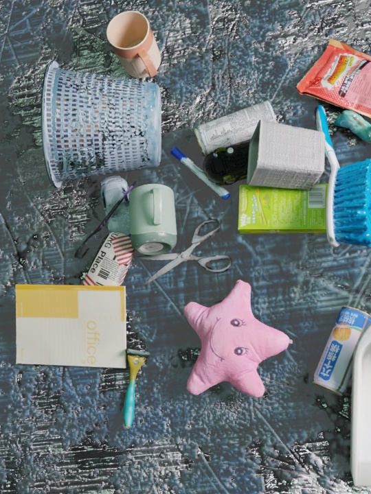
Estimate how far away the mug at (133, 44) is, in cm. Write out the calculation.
Opposite edges: (121, 12), (146, 77)
True size ≈ 13.4 cm
Size in the image = √((146 − 121)² + (77 − 12)²) = 70 px
Focal length ≈ 630 px
Distance = focal length × true size ÷ size in the image = 630 × 13.4 ÷ 70 = 120.6 cm
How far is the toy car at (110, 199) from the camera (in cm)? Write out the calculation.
Opposite edges: (114, 175), (115, 232)
True size ≈ 10.5 cm
Size in the image = √((115 − 114)² + (232 − 175)²) = 57 px
Distance = focal length × true size ÷ size in the image = 630 × 10.5 ÷ 57 = 116.1 cm
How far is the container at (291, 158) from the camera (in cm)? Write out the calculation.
Opposite edges: (248, 155), (325, 155)
True size ≈ 12.9 cm
Size in the image = 325 − 248 = 77 px
Distance = focal length × true size ÷ size in the image = 630 × 12.9 ÷ 77 = 105.5 cm
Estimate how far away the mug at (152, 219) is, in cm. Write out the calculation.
Opposite edges: (153, 183), (153, 255)
True size ≈ 12.5 cm
Size in the image = 255 − 183 = 72 px
Distance = focal length × true size ÷ size in the image = 630 × 12.5 ÷ 72 = 109.4 cm
